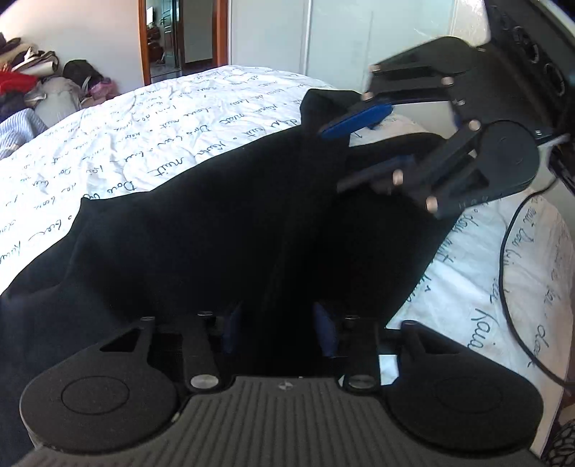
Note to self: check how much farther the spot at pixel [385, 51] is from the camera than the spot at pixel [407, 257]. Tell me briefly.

41.5 centimeters farther.

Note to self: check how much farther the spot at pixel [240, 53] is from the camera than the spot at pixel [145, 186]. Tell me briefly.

98.6 centimeters farther.

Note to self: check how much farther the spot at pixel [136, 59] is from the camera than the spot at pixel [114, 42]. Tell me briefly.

25.4 centimeters farther.

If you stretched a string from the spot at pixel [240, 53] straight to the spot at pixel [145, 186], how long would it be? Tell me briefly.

Approximately 141.2 centimeters.

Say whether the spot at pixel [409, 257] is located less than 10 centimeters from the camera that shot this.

no

